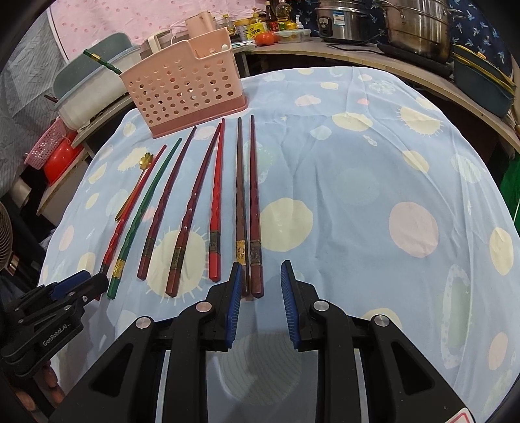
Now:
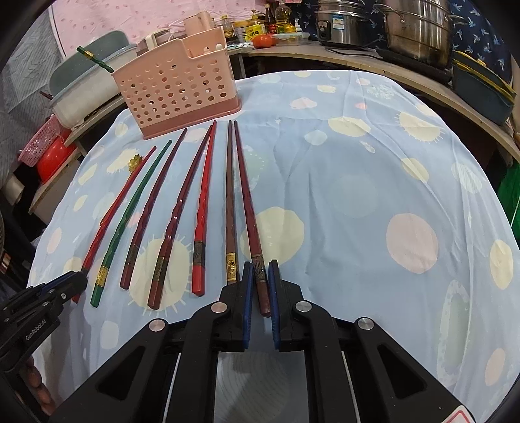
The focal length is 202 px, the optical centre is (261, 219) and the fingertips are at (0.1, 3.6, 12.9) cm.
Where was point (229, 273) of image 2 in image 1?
[239, 259]
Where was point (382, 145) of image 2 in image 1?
[384, 139]
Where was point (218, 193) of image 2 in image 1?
[229, 186]
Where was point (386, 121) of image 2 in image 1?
[387, 116]
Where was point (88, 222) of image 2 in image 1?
[101, 218]
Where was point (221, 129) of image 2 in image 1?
[230, 126]
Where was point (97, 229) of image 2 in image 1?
[114, 225]
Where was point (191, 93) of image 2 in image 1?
[199, 92]
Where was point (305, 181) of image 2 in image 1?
[311, 173]
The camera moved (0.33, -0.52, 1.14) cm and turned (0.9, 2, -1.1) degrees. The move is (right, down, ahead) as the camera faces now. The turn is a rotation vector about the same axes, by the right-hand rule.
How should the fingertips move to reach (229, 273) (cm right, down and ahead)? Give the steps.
Same point in image 1: (239, 259)
Lens distortion: too large to triangulate
Depth by eye ≈ 12.7 cm
Right of the camera = (x − centre x) × depth ÷ focal length = (229 − 261) × 12.7 ÷ 202 = -2.0 cm
Down from the camera = (y − centre y) × depth ÷ focal length = (273 − 219) × 12.7 ÷ 202 = 3.4 cm
From the fingertips = (right, down, depth) − fingertips = (-2.0, 3.4, 12.7) − (0.1, 3.6, 12.9) = (-2.1, -0.2, -0.2) cm
Between the fingers? maybe
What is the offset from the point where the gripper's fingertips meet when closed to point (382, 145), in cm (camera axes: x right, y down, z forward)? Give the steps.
Same point in image 1: (384, 139)
Lens distortion: too large to triangulate
Depth by eye ≈ 17.2 cm
Right of the camera ≈ 12.5 cm
Down from the camera ≈ -7.6 cm
From the fingertips = (right, down, depth) − fingertips = (12.5, -7.6, 17.2) − (0.1, 3.6, 12.9) = (12.4, -11.2, 4.3) cm
Between the fingers? no
